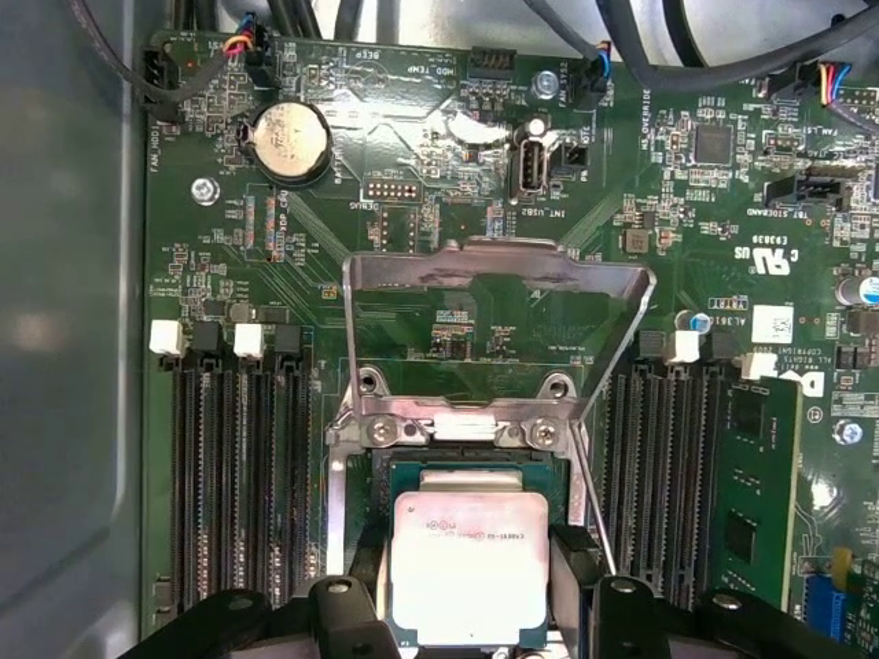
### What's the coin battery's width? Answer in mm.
about 22 mm

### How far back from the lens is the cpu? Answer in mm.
about 149 mm

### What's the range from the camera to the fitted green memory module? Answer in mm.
about 147 mm

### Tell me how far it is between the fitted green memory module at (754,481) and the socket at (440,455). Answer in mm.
about 86 mm

